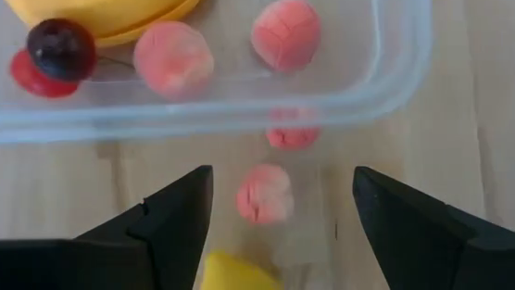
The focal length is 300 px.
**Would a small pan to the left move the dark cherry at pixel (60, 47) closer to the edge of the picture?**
no

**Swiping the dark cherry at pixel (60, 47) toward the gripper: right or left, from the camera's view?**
right

